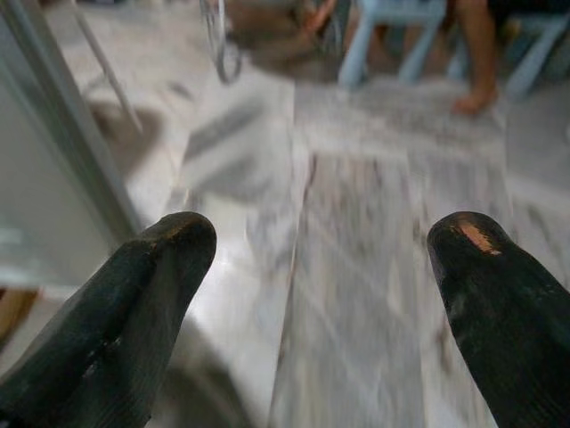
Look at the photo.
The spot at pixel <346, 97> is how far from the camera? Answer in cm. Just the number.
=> 129.1
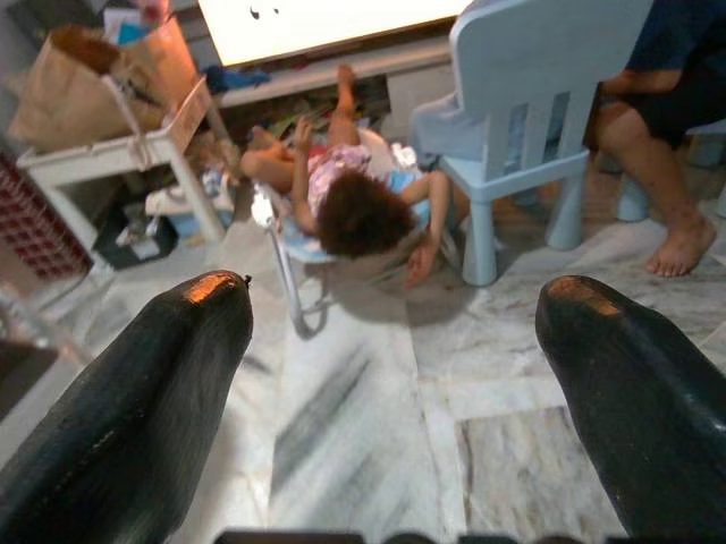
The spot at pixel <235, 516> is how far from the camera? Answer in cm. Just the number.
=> 85.6
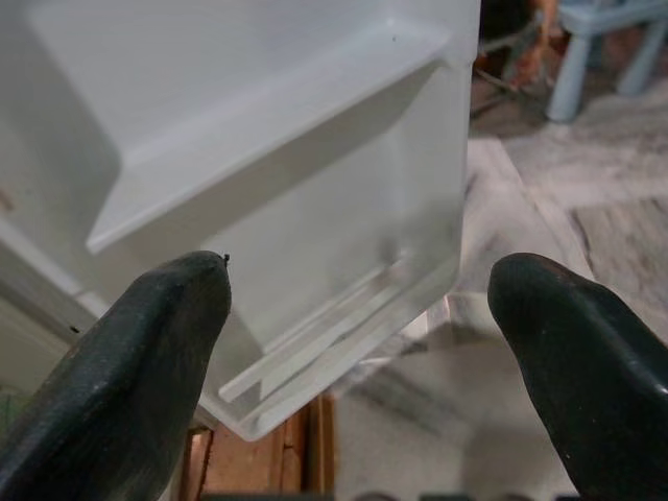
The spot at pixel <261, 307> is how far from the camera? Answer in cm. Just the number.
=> 49.5
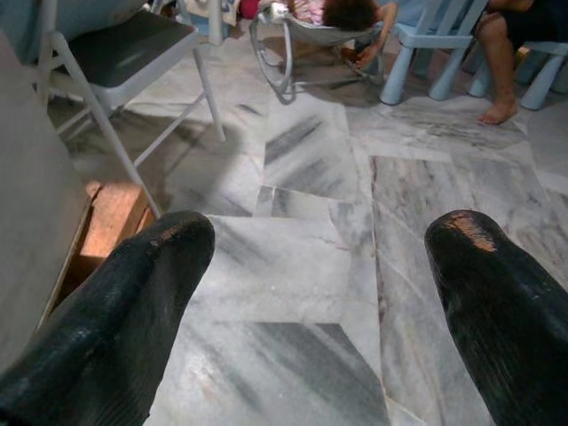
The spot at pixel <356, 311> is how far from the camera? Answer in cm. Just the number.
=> 89.5
